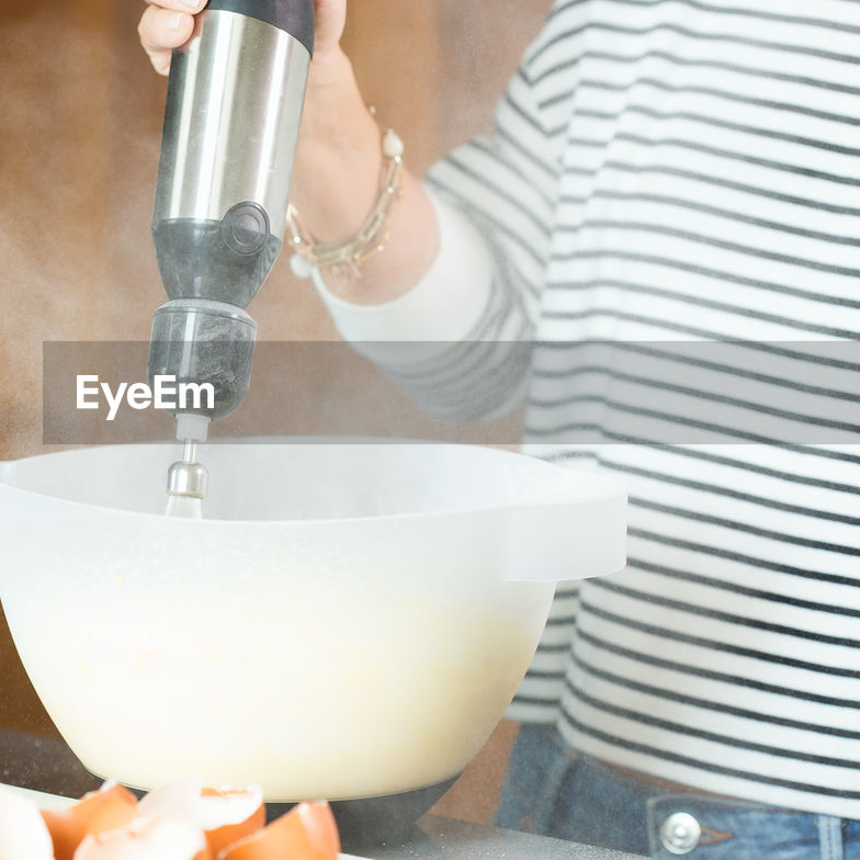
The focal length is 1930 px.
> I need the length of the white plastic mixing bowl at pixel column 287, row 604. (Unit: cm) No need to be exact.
24 cm
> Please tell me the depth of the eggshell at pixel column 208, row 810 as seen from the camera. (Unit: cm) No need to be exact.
67 cm
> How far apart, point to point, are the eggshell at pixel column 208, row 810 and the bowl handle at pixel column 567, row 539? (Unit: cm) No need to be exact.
17 cm
